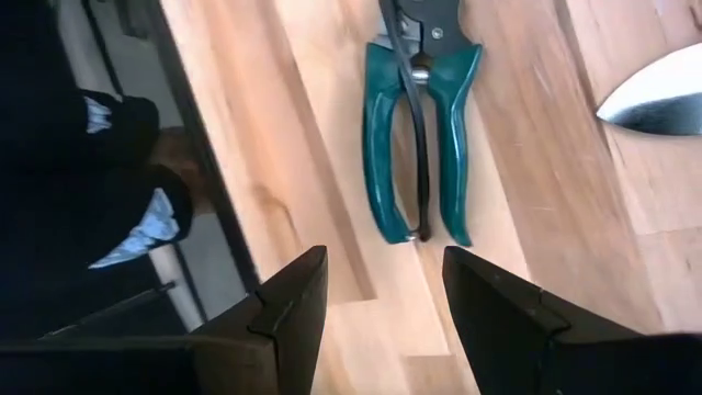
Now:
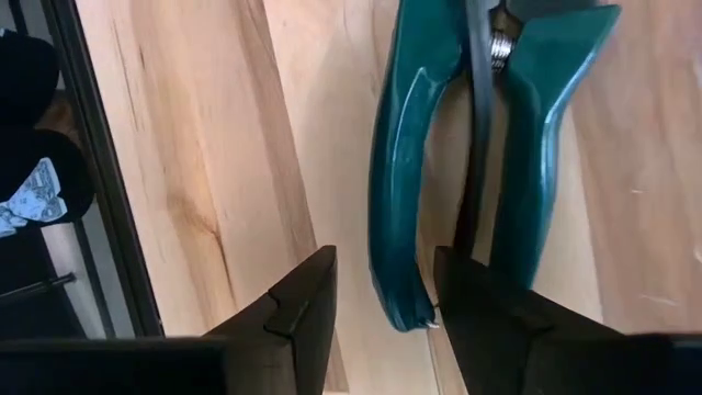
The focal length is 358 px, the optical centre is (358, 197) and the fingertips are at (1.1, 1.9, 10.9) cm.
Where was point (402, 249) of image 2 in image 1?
[388, 209]
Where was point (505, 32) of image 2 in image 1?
[423, 65]
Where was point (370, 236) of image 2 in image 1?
[369, 200]
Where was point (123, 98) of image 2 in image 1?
[220, 131]
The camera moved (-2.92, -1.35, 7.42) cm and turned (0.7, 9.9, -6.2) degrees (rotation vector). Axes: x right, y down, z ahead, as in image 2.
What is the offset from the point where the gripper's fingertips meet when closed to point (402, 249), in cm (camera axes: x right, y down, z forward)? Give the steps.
Match in image 1: (388, 209)
Lens distortion: small
Without the rotation = (388, 209) rotated by (-0.7, -9.9, 6.2) degrees = (324, 213)
Shift in x = 324 - 402 = -78 px
Pixels from centre = 324 - 358 = -34 px
Depth = (focal length · move right - pixels from centre · move ahead) / shift = (358 · (-2.92) - (-34) · 7.42) / (-78) = (-1045.36 - (-252.28)) / (-78) = -793.08 / (-78) = 10.2 cm
Right of the camera = (x - centre x) · depth / focal length = (402 - 358) · 10.2 / 358 = 1.3 cm
Down from the camera = (y - centre y) · depth / focal length = (249 - 197) · 10.2 / 358 = 1.5 cm
Offset = (right, down, depth) - fingertips = (1.3, 1.5, 10.2) - (1.1, 1.9, 10.9) = (0.2, -0.4, -0.7) cm
Between the fingers? yes
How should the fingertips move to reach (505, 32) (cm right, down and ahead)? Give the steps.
Match in image 1: (423, 65)
Lens distortion: small
Without the rotation = (423, 65) rotated by (-0.7, -9.9, 6.2) degrees = (374, 77)
Shift in x = 374 - 505 = -131 px
Pixels from centre = 374 - 358 = 16 px
Depth = (focal length · move right - pixels from centre · move ahead) / shift = (358 · (-2.92) - 16 · 7.42) / (-131) = (-1045.36 - 118.72) / (-131) = -1164.08 / (-131) = 8.9 cm
Right of the camera = (x - centre x) · depth / focal length = (505 - 358) · 8.9 / 358 = 3.7 cm
Down from the camera = (y - centre y) · depth / focal length = (32 - 197) · 8.9 / 358 = -4.1 cm
Offset = (right, down, depth) - fingertips = (3.7, -4.1, 8.9) - (1.1, 1.9, 10.9) = (2.6, -6.0, -2.0) cm
Between the fingers? no
